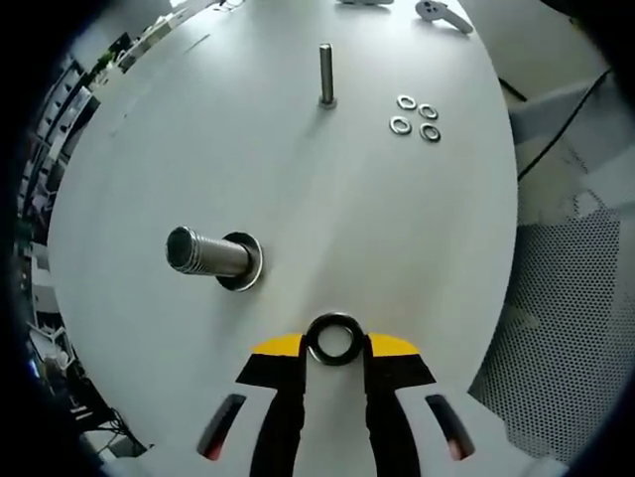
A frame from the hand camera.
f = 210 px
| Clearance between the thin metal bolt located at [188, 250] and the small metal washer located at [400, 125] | 13.8 centimetres |
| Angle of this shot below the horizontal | 78 degrees |
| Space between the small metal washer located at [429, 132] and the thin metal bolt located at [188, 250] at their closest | 15.5 centimetres |
